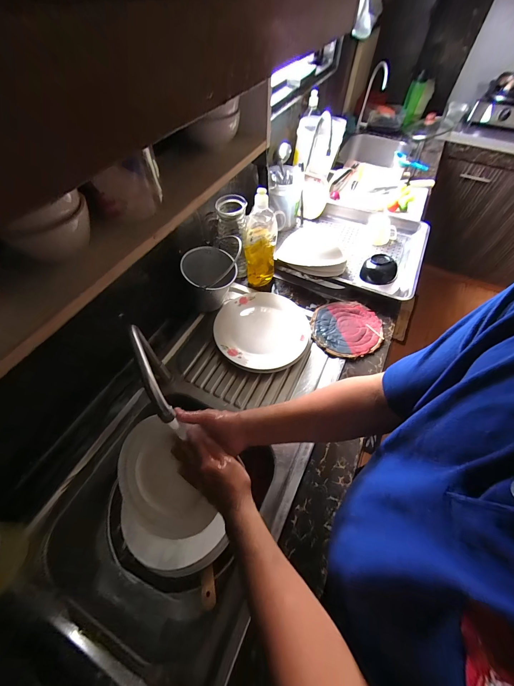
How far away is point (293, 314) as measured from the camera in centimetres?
74.8

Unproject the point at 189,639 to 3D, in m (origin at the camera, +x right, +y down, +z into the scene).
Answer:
(-0.110, 0.488, 0.436)

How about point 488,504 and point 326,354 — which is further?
point 326,354

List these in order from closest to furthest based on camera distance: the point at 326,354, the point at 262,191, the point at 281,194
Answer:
the point at 262,191 < the point at 326,354 < the point at 281,194

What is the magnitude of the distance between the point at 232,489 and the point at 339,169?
1322mm

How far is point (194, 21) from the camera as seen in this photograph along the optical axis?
0.41 meters

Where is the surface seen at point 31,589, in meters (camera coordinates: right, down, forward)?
(-0.368, 0.402, 0.432)

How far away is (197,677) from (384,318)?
0.82 metres

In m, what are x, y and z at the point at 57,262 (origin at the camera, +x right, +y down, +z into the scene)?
(-0.246, -0.099, 0.326)

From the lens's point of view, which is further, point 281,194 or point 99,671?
point 281,194

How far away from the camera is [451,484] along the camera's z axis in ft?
0.66

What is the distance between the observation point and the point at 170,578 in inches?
19.71

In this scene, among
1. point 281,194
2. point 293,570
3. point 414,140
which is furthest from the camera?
point 414,140

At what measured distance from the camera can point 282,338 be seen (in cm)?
67.7

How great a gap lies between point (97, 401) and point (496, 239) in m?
2.28

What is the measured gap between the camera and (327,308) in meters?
0.77

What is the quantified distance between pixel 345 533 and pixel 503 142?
2047 mm

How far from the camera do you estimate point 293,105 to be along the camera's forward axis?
969 mm

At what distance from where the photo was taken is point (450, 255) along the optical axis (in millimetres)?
1803

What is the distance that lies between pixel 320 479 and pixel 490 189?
1.94m

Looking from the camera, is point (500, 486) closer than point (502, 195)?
Yes

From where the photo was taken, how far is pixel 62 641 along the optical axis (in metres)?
0.40

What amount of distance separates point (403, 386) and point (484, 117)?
1.99 meters
